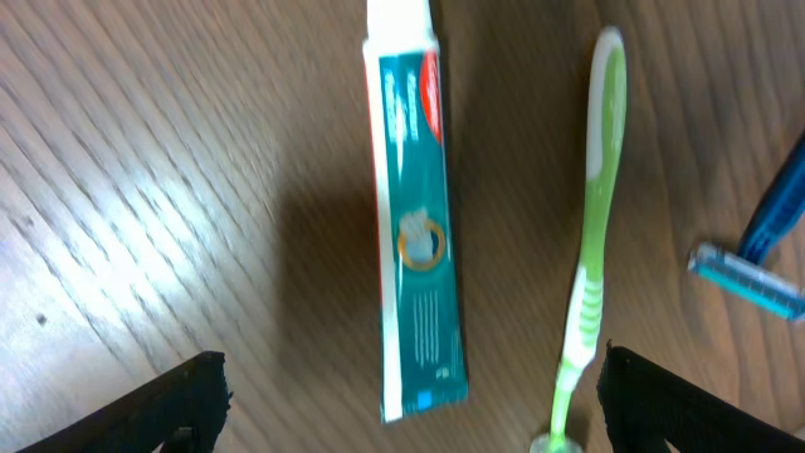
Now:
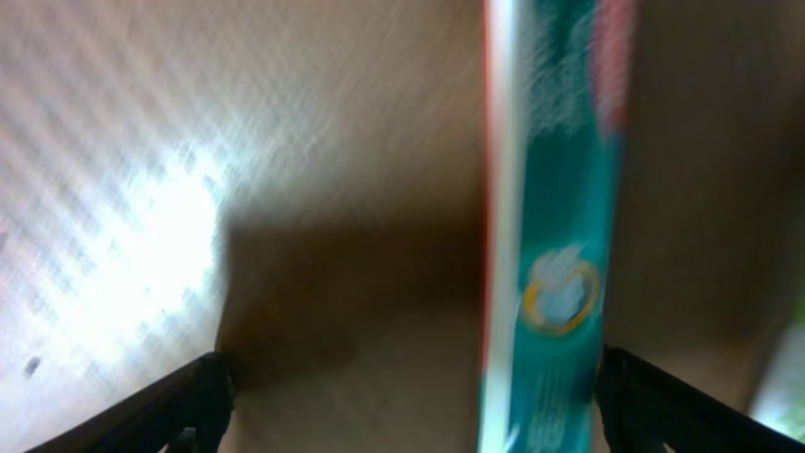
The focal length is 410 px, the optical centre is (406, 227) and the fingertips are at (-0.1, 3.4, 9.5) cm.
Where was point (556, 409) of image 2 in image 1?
[429, 326]
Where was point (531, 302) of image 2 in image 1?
[402, 249]
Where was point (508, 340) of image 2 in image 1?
[392, 277]
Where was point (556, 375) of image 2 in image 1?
[425, 300]
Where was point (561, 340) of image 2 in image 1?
[426, 274]
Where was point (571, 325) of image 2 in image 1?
[430, 264]
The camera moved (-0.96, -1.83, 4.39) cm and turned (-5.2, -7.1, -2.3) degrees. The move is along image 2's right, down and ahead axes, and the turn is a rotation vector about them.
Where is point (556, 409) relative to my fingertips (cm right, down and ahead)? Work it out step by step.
Match in image 1: (429, 326)
Lens distortion: small
Corrected for the turn = (429, 326) rotated by (5.2, 7.1, 2.3) degrees = (476, 290)
Parallax in y = 290 − 409 = -119 px
Pixels from centre = 290 − 227 = 63 px
Depth = (focal length × move down − pixels from centre × move ahead) ÷ parallax = (410 × (-1.83) − 63 × 4.39) ÷ (-119) = (-750.3 − 276.57) ÷ (-119) = -1026.87 ÷ (-119) = 8.6 cm
Right of the camera = (x − centre x) × depth ÷ focal length = (556 − 406) × 8.6 ÷ 410 = 3.1 cm
Down from the camera = (y − centre y) × depth ÷ focal length = (409 − 227) × 8.6 ÷ 410 = 3.8 cm
From the fingertips = (right, down, depth) − fingertips = (3.1, 3.8, 8.6) − (-0.1, 3.4, 9.5) = (3.2, 0.4, -0.9) cm
Is that point where the fingertips would close? maybe
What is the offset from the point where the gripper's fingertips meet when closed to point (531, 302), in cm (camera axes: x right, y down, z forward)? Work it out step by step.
Match in image 1: (402, 249)
Lens distortion: small
Corrected for the turn = (402, 249) rotated by (5.2, 7.1, 2.3) degrees = (453, 213)
Parallax in y = 213 − 302 = -89 px
Pixels from centre = 213 − 227 = -14 px
Depth = (focal length × move down − pixels from centre × move ahead) ÷ parallax = (410 × (-1.83) − (-14) × 4.39) ÷ (-89) = (-750.3 − (-61.46)) ÷ (-89) = -688.84 ÷ (-89) = 7.7 cm
Right of the camera = (x − centre x) × depth ÷ focal length = (531 − 406) × 7.7 ÷ 410 = 2.3 cm
Down from the camera = (y − centre y) × depth ÷ focal length = (302 − 227) × 7.7 ÷ 410 = 1.4 cm
From the fingertips = (right, down, depth) − fingertips = (2.3, 1.4, 7.7) − (-0.1, 3.4, 9.5) = (2.4, -2.0, -1.8) cm
Is that point where the fingertips would close? no
